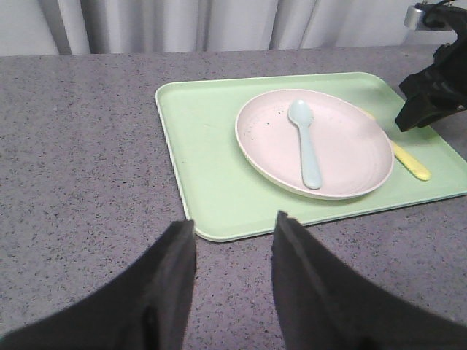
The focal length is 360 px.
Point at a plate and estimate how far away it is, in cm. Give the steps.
Position in the image: (352, 147)
Endpoints: (236, 118), (391, 170)
Apparent size = √((391 − 236)² + (170 − 118)²) = 163 px
Physical size ≈ 19.4 cm
Depth = focal length × physical size / apparent size = 360 × 19.4 / 163 = 42.8 cm
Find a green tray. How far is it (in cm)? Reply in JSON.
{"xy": [232, 203], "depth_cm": 38.9}
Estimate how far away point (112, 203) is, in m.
0.37
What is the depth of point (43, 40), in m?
0.54
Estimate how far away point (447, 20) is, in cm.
40.9
